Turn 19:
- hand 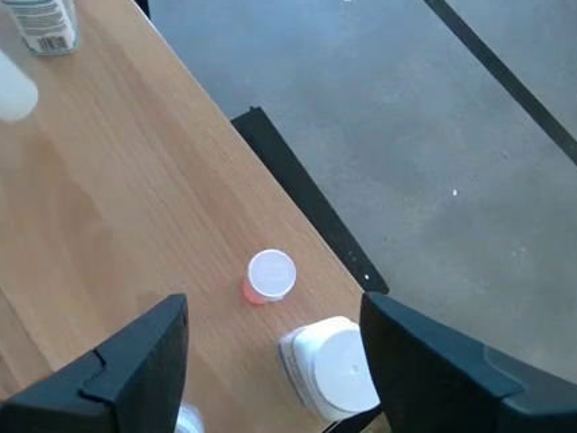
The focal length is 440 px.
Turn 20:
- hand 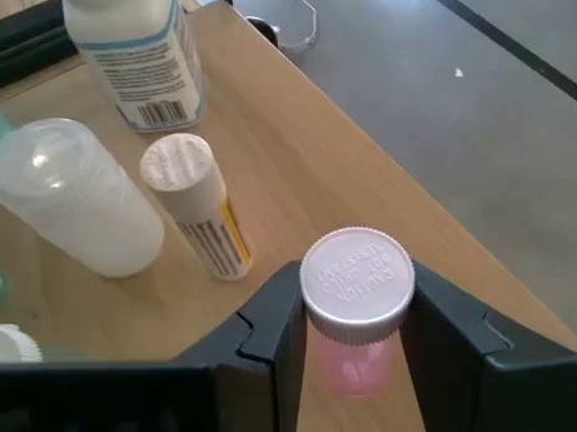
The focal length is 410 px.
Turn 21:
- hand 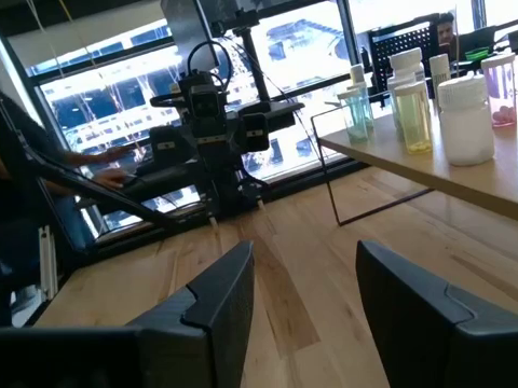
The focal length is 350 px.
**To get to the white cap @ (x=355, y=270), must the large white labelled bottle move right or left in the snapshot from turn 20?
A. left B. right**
B

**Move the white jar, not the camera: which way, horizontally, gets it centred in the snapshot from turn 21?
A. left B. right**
A

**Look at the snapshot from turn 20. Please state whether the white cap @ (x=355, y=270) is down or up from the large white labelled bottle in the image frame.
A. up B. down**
B

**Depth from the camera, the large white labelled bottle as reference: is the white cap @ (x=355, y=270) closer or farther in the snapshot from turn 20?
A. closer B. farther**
A

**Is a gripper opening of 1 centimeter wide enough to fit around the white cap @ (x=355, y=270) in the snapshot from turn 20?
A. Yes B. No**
B

